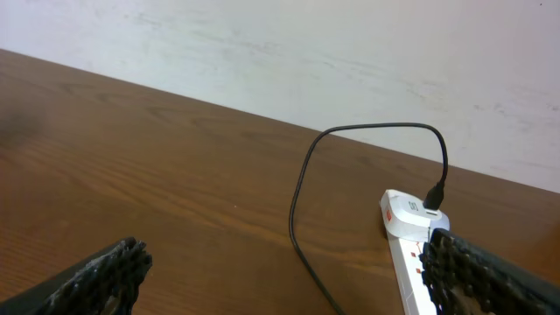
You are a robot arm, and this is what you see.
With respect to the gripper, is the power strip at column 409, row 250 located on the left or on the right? right
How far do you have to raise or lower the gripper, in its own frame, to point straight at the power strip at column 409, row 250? 161 mm down
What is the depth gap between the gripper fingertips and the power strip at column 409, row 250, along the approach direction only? about 177 mm
